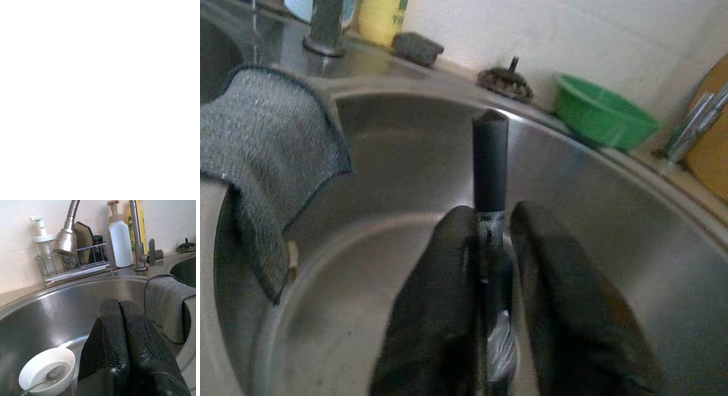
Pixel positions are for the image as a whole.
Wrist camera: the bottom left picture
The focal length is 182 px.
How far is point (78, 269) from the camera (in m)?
0.50
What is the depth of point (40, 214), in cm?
49.1
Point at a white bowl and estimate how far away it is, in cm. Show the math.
Pixel: (47, 370)
Endpoints: (20, 371), (74, 371)
Span in the image = 74 − 20 = 54 px
Actual span ≈ 10.7 cm
Depth = focal length × actual span / span in the image = 182 × 10.7 / 54 = 36.1 cm
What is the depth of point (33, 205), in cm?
48.1
